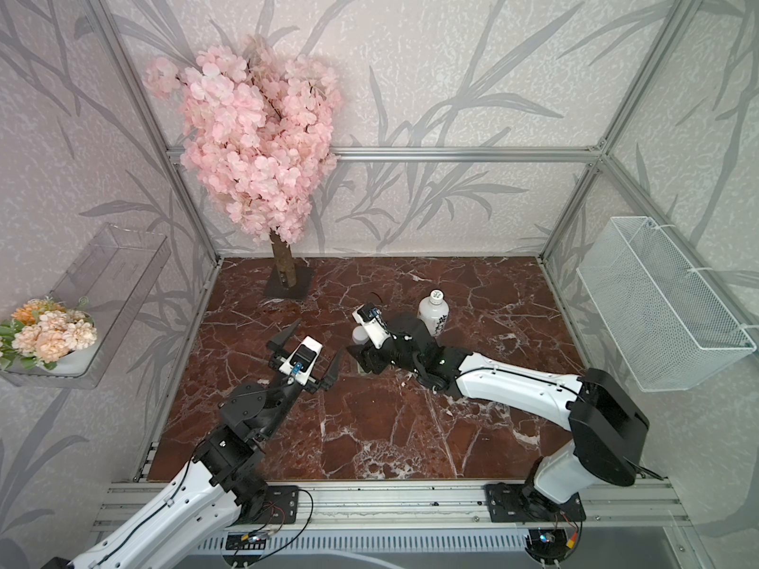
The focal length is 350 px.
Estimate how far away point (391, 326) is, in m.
0.641
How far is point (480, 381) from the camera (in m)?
0.558
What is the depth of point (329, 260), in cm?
122.9
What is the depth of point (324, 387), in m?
0.653
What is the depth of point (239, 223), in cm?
74.9
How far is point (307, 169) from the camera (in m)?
0.751
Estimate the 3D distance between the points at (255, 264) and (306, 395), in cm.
52.2
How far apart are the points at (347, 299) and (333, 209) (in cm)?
29.5
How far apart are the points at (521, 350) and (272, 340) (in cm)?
72.5
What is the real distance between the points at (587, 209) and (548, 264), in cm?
26.0
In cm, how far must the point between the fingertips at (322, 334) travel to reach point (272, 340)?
10.3
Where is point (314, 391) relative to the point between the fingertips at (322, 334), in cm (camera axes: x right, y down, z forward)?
-0.8, 9.4, -5.4
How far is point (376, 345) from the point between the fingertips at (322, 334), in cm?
11.6
